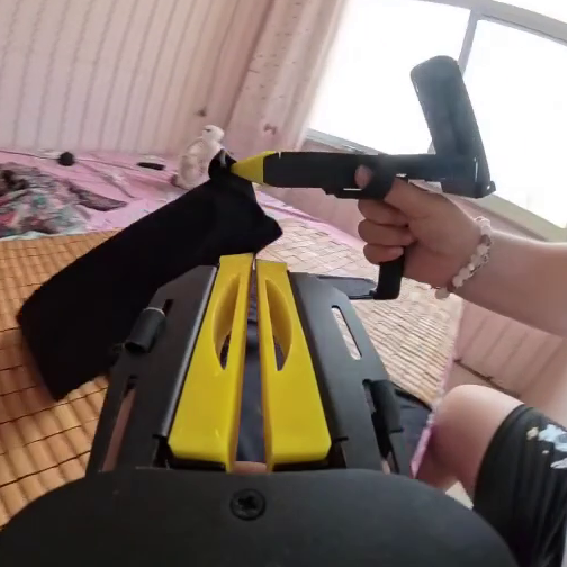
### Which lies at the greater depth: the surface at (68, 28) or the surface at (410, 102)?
The surface at (410, 102).

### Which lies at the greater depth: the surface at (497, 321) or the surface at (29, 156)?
The surface at (497, 321).

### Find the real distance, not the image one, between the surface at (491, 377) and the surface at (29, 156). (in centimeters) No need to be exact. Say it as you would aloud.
Two hundred seventy-six centimetres.

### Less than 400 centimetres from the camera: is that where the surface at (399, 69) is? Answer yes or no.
Yes.

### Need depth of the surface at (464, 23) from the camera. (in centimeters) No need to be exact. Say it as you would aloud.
One hundred forty-two centimetres.

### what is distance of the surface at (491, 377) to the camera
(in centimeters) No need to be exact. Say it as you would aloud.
One hundred sixty-six centimetres.

